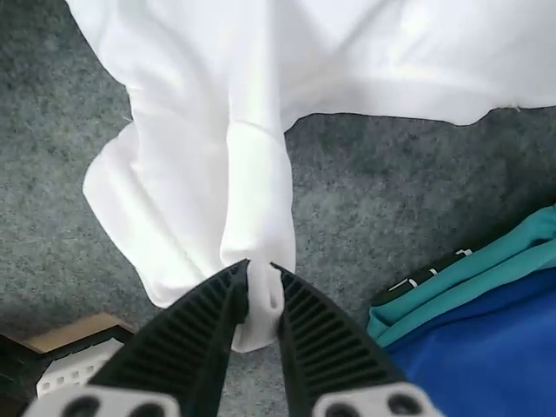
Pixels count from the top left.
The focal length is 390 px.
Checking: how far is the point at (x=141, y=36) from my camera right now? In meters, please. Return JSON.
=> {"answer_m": 0.179}
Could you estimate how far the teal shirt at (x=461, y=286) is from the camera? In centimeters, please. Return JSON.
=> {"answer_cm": 22.6}
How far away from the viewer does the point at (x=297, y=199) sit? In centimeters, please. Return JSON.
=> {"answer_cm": 23.4}
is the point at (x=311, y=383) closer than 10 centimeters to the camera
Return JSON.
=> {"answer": true}
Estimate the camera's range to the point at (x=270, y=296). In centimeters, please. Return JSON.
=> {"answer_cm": 12.0}
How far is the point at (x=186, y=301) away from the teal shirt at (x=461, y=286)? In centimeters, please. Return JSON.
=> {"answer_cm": 17.7}
